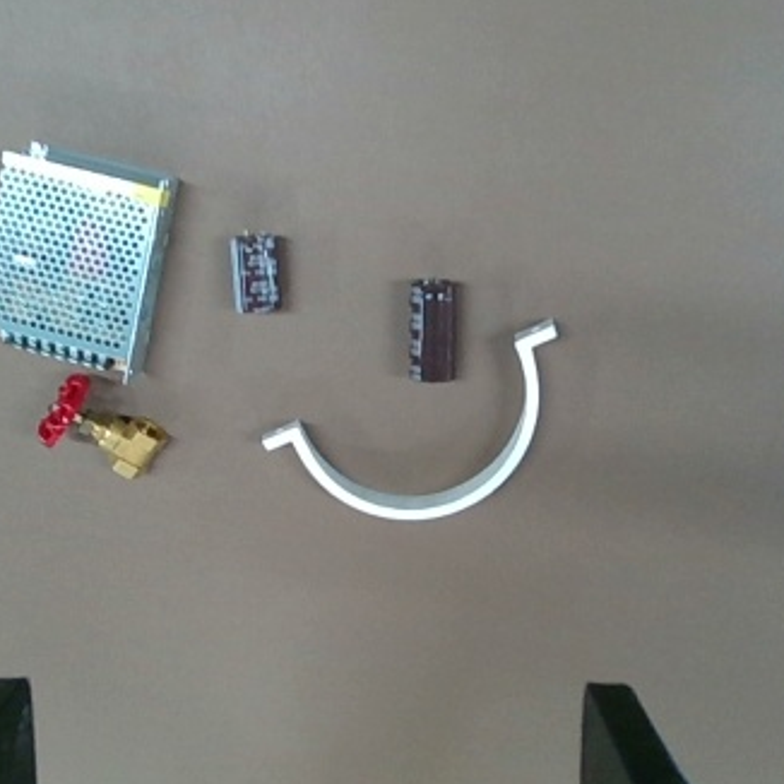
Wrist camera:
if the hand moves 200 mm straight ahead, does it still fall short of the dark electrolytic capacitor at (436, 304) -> yes
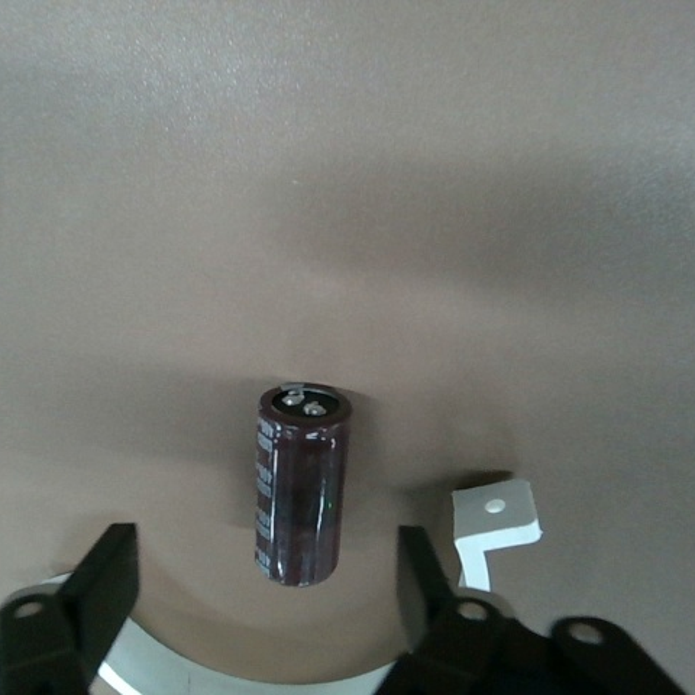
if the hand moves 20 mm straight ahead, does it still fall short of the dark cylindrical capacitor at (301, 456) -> no
